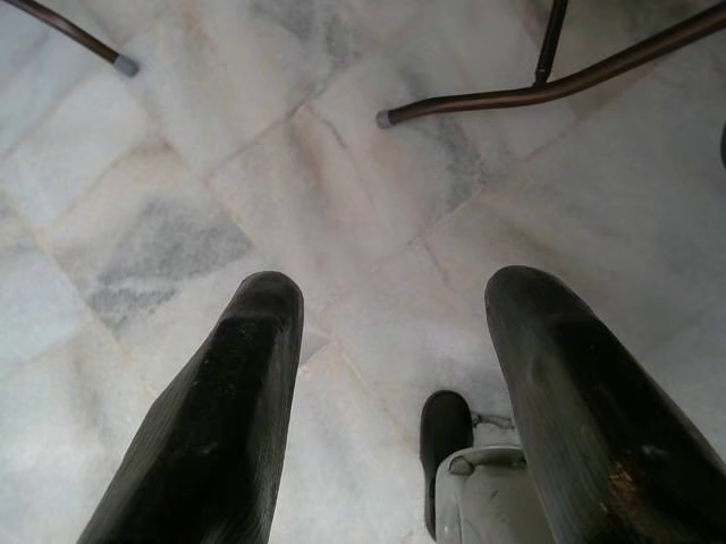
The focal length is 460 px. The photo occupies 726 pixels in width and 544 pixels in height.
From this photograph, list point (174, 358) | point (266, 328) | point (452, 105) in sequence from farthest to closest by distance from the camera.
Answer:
1. point (174, 358)
2. point (452, 105)
3. point (266, 328)

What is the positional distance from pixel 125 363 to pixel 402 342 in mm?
393

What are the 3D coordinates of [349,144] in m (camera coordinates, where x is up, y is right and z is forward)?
(0.187, -0.024, 0.685)

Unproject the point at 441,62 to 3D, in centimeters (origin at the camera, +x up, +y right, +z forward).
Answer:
(31.1, 11.2, 69.3)

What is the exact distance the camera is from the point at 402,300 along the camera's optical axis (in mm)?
649

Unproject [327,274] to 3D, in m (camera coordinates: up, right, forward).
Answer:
(-0.004, -0.055, 0.660)

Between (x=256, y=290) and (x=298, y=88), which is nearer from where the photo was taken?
(x=256, y=290)

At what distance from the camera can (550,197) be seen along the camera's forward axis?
655 millimetres

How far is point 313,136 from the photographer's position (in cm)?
69.0

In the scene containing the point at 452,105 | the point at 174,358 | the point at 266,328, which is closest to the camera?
the point at 266,328

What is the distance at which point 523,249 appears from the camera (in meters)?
0.648

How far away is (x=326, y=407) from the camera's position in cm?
63.6

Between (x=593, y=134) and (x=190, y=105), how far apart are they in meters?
0.596

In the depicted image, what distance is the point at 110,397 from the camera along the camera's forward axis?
65.8 cm

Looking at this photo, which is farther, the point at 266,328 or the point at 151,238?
the point at 151,238

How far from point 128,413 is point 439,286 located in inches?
18.46

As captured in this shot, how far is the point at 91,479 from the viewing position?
2.118 ft

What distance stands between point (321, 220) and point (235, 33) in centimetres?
33.0

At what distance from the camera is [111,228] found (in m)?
0.691

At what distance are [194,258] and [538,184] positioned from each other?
1.646 ft

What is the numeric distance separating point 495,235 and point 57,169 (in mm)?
660

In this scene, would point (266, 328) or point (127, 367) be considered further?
point (127, 367)

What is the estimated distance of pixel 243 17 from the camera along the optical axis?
0.724 metres
